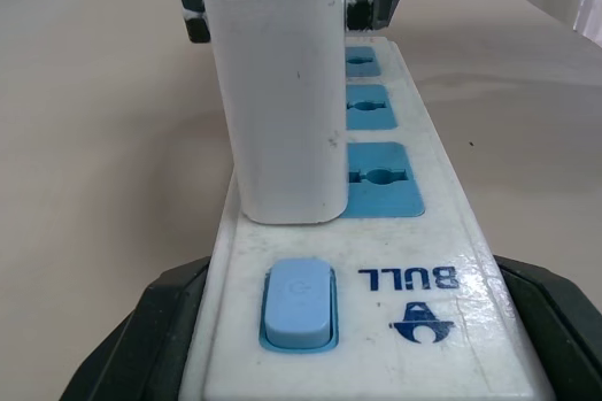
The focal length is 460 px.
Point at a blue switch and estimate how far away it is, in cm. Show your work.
Location: (300, 305)
Edges: (263, 305), (333, 305)
Size in pixels = 333 - 263 = 70 px
Physical size ≈ 1.1 cm
Depth = focal length · physical size / size in pixels = 460 · 1.1 / 70 = 7.2 cm
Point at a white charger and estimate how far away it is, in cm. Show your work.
Location: (279, 89)
Edges: (221, 93), (345, 92)
Size in pixels = √((345 - 221)² + (93 - 92)²) = 124 px
Physical size ≈ 2.1 cm
Depth = focal length · physical size / size in pixels = 460 · 2.1 / 124 = 7.8 cm
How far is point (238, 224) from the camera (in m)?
0.09
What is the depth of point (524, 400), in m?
0.06
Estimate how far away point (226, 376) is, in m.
0.07
